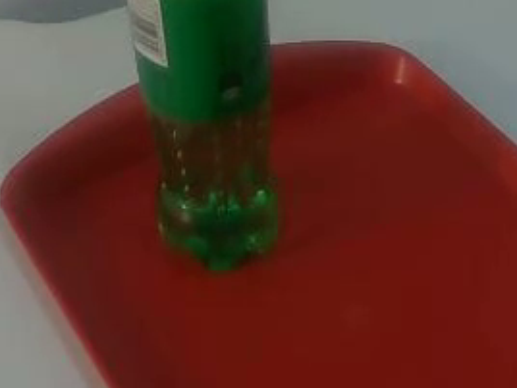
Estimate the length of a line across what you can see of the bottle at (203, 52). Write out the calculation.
Real size: about 5.7 cm
Opposite edges: (135, 56), (268, 49)
Size in pixels = sqrt((268 - 135)^2 + (56 - 49)^2) = 133 px
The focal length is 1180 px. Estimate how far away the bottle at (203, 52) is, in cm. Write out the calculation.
Depth = focal length * real size / size in pixels = 1180 * 5.7 / 133 = 50.6 cm
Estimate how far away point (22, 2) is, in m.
0.760
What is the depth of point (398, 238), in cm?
60.7
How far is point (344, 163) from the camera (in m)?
0.651
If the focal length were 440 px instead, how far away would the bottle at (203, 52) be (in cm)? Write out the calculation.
Depth = focal length * real size / size in pixels = 440 * 5.7 / 133 = 18.9 cm
